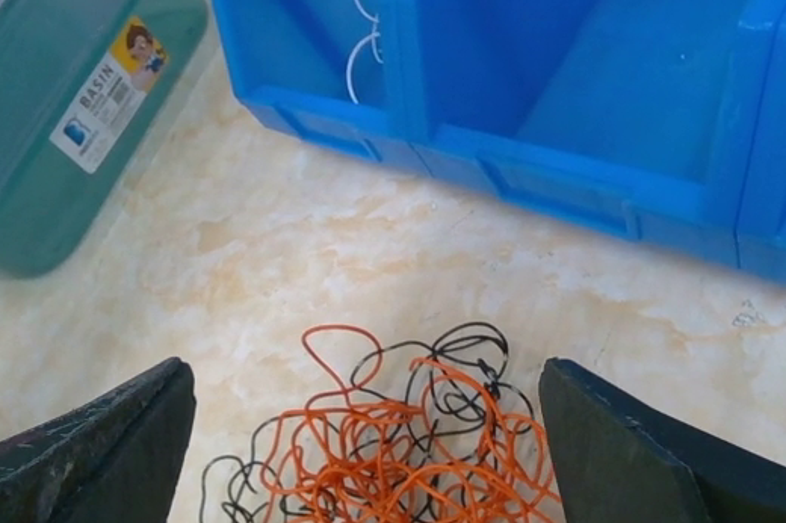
In this image, the blue bin at <585, 24> sits on the gripper's right.
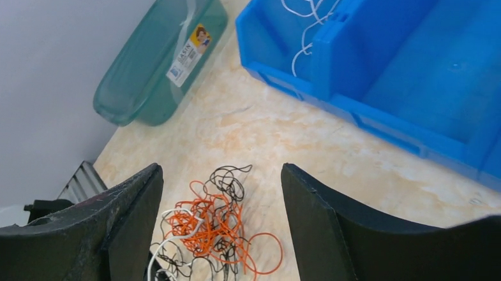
In this image, the blue bin at <404, 64> sits on the gripper's right.
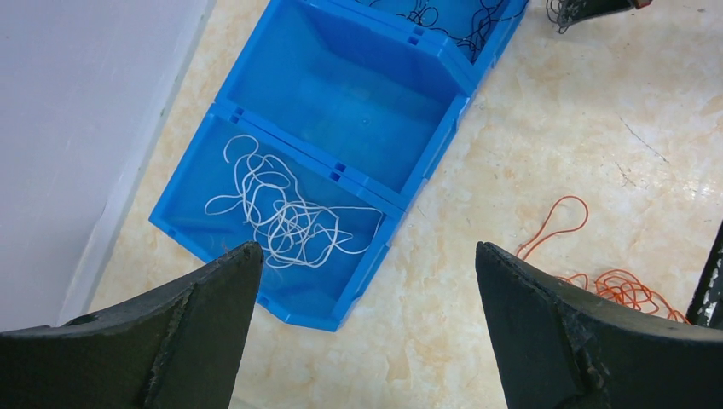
In this image, the blue bin at <309, 296> sits on the gripper's left.
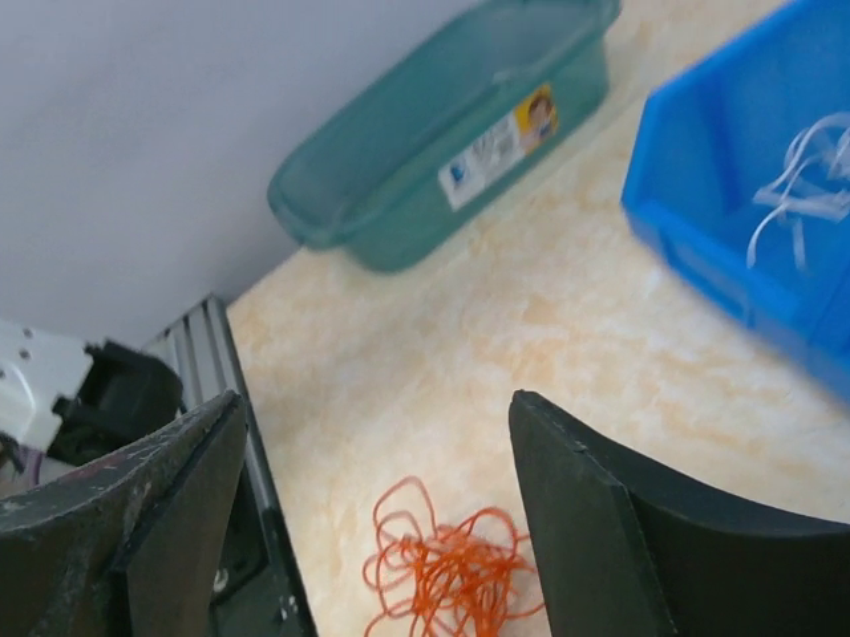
In this image, the blue bin at <836, 56> sits on the gripper's right.
